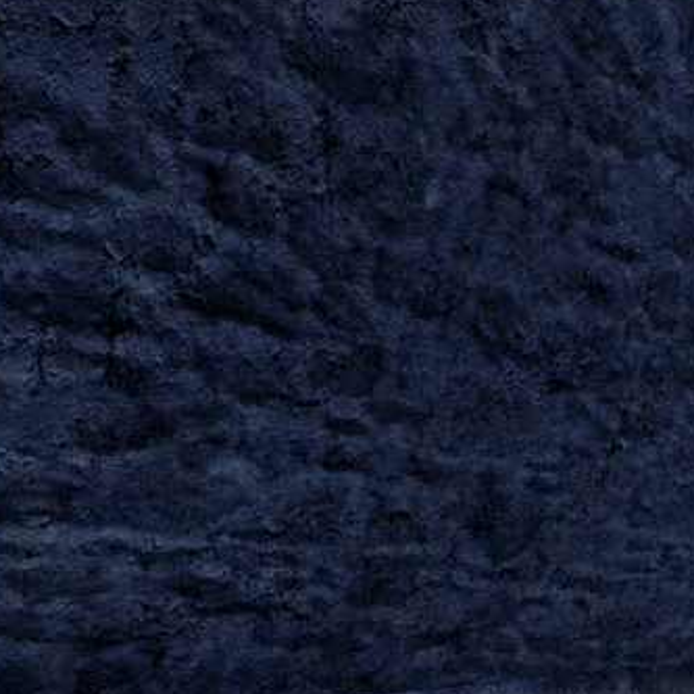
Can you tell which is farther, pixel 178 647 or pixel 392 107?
pixel 178 647

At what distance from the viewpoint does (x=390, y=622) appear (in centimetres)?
240

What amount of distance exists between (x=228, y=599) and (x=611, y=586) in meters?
1.74

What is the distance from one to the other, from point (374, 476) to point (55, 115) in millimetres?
1320

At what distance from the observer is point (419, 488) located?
2270mm

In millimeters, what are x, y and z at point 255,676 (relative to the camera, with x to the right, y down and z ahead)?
(-288, 1099, 2245)

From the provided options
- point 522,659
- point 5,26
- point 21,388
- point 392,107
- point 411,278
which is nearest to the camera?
point 5,26

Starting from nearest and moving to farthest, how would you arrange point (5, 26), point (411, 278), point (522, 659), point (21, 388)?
1. point (5, 26)
2. point (21, 388)
3. point (411, 278)
4. point (522, 659)

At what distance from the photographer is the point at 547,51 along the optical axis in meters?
2.00

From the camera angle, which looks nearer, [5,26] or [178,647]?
[5,26]

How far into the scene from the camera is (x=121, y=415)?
184 centimetres

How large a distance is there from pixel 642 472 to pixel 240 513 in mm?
1713

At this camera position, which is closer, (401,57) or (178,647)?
(401,57)

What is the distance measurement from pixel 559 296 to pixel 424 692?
5.36 feet

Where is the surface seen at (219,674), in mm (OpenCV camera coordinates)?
(-391, 1057, 2189)

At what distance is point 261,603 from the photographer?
7.11 ft

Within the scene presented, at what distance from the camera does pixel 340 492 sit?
2154 mm

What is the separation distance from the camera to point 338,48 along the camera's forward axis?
5.84ft

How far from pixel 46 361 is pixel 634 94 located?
6.39 feet

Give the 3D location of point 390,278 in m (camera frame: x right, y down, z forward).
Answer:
(0.15, -0.20, 2.01)

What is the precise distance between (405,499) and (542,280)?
0.89 metres

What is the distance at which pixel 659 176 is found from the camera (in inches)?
90.2

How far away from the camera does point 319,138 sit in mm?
1825
